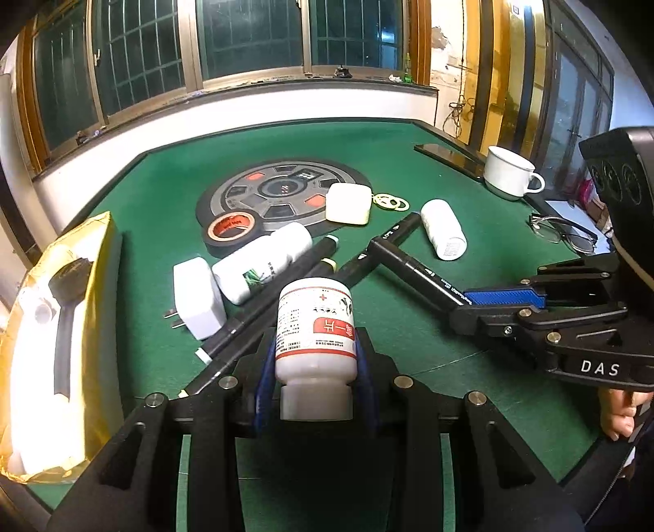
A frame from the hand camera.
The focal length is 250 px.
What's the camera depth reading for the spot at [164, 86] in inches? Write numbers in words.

Thirty-nine inches

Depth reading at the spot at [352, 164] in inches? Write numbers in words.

Fifteen inches

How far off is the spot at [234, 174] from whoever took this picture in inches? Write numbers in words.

Fourteen inches

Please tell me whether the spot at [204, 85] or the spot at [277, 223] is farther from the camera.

The spot at [204, 85]

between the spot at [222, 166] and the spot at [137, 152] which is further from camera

The spot at [137, 152]

